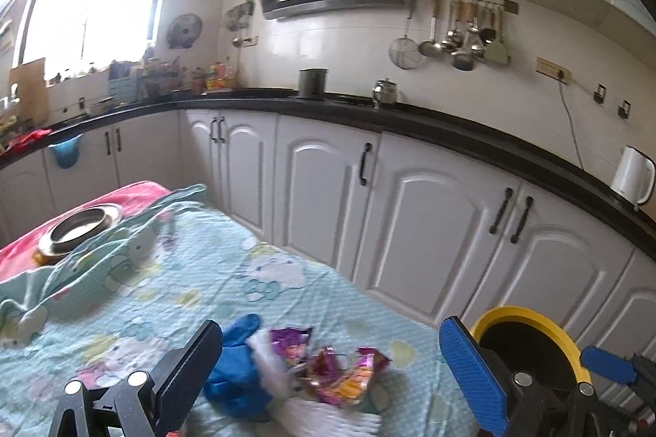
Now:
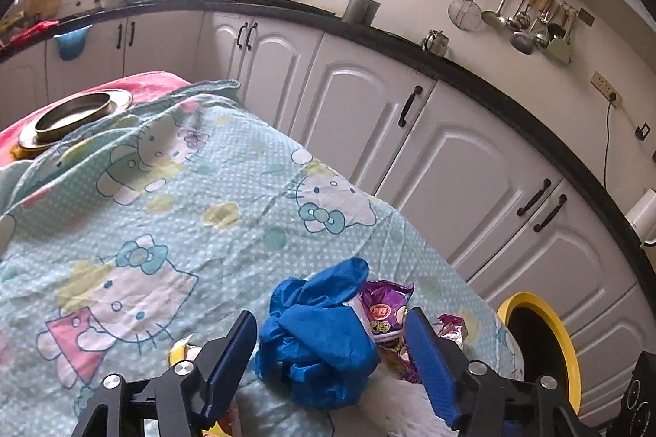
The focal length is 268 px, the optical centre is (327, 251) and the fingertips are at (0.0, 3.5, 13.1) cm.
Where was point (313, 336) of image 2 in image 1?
[222, 364]
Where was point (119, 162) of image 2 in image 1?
[117, 267]
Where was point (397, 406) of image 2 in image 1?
[296, 418]
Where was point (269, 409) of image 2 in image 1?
[212, 420]
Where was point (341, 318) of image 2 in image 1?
[235, 352]
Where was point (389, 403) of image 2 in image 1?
[292, 417]
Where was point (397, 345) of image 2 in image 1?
[308, 375]
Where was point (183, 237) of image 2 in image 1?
[162, 315]
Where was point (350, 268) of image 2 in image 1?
[246, 321]
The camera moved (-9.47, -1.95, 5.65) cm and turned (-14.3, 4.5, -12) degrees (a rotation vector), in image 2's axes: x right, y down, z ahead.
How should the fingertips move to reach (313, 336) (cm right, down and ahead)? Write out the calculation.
Same point in image 1: (222, 364)
Lens distortion: too large to triangulate
Depth by eye ~ 11.5 cm
Right of the camera ~ -0.6 cm
Down from the camera ~ 3.8 cm
Offset = (right, down, depth) - fingertips = (-0.6, 3.8, 11.5) - (0.0, 3.5, 13.1) = (-0.6, 0.3, -1.6) cm
Between the fingers? yes
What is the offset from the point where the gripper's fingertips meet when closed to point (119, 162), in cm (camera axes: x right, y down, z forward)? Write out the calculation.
Same point in image 1: (117, 267)
Lens distortion: too large to triangulate
Depth by eye ~ 18.1 cm
Right of the camera ~ -19.3 cm
Down from the camera ~ -8.2 cm
Offset = (right, down, depth) - fingertips = (-19.3, -8.2, 18.1) - (0.0, 3.5, 13.1) = (-19.3, -11.7, 5.0) cm
Between the fingers? no
